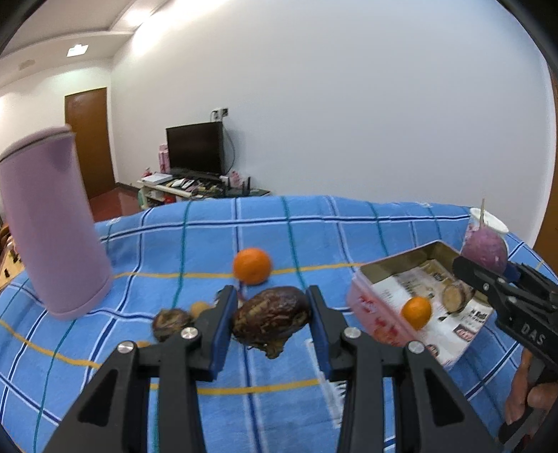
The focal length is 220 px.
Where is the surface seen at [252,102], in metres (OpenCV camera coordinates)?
(-0.192, -0.934, 1.447)

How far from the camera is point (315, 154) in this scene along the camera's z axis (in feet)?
4.488

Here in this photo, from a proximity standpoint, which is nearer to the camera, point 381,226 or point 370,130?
point 381,226

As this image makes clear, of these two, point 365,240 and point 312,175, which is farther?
point 312,175

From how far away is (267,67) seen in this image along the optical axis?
49.86 inches

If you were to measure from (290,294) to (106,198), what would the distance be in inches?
163.45

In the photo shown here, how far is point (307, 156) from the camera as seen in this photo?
1.401 metres

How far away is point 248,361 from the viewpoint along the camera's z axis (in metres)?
0.169

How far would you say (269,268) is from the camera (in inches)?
10.30

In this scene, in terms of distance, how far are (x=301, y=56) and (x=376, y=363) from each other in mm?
1591

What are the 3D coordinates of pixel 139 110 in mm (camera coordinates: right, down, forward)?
(-1918, -1649, 2261)

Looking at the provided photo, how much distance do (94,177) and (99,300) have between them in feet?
14.082

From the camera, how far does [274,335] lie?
0.089 meters

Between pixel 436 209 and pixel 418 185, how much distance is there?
0.862 meters

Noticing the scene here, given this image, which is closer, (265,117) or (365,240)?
(365,240)

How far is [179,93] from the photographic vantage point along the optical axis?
1.782 m

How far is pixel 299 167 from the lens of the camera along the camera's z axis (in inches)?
57.61

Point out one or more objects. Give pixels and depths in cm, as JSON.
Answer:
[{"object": "orange", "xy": [252, 266], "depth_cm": 24.9}, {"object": "wrinkled dark fruit", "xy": [272, 319], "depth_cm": 9.0}, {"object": "blue checked cloth", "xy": [206, 225], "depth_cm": 31.1}]
